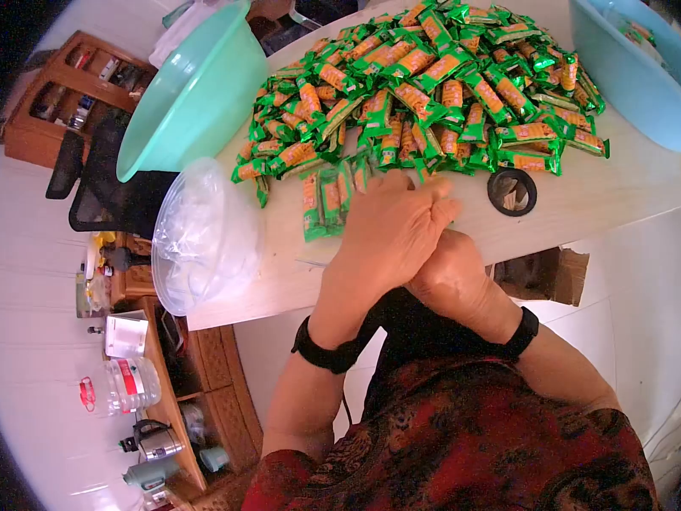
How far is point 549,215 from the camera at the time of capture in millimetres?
221

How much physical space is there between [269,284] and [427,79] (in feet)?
1.119

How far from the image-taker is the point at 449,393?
273mm

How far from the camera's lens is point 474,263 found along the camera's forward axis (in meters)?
0.231

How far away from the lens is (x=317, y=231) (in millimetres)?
308

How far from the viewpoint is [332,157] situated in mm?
334

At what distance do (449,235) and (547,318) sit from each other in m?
0.751

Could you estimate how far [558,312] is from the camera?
0.629 meters

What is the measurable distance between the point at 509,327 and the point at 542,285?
50.6 cm

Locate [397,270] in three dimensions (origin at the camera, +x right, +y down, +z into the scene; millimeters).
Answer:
(42, 11, 190)

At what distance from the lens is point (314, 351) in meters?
0.213

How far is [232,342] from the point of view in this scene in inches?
51.31

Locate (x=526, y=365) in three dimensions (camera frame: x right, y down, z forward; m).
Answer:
(0.196, 0.116, 0.207)

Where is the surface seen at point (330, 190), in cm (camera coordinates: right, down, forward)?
(-1.3, -8.1, 32.2)

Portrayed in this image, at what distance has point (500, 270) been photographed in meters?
0.694
